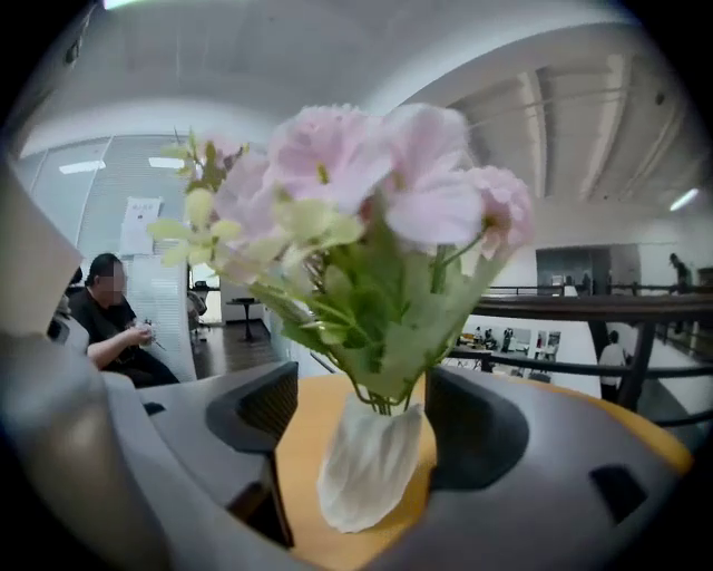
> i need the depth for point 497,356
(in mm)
484 millimeters
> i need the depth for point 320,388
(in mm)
387 millimeters
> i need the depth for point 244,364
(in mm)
1782 millimeters
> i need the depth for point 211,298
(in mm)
3225 millimeters
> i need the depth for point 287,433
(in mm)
230 millimeters
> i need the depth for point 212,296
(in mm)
3243 millimeters
